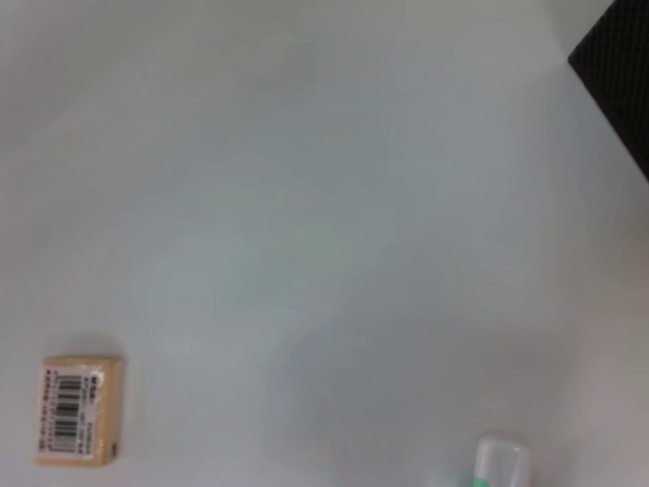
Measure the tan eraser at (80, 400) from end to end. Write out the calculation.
Real size ≈ 3.2 cm
Edges: (76, 465), (83, 356)
Size in the image = √((83 − 76)² + (465 − 356)²) = 109 px
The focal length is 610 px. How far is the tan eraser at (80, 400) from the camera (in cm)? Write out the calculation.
Depth = focal length × real size ÷ size in the image = 610 × 3.2 ÷ 109 = 17.9 cm
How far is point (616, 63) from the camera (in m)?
0.179
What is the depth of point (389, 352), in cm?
19.3
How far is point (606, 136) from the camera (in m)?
0.200
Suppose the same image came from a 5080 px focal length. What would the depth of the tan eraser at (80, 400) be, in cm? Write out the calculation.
Depth = focal length × real size ÷ size in the image = 5080 × 3.2 ÷ 109 = 149.1 cm
